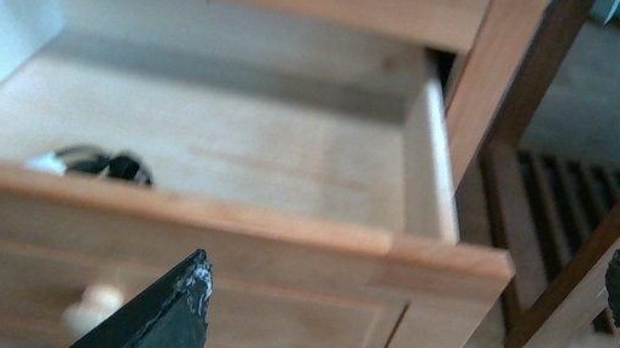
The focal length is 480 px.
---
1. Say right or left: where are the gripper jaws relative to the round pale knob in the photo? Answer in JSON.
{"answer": "right"}
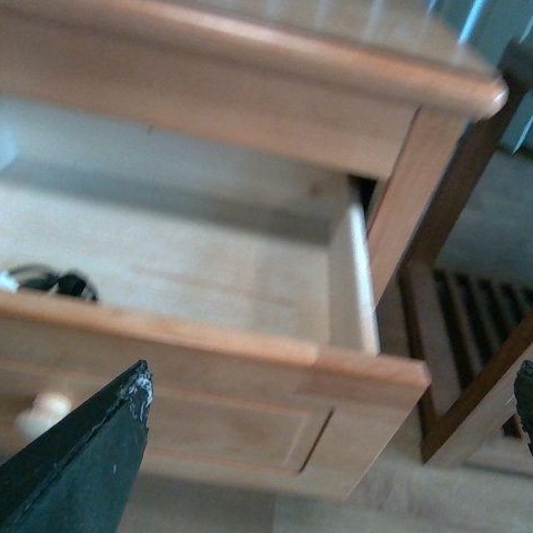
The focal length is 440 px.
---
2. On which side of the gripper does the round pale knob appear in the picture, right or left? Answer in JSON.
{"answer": "left"}
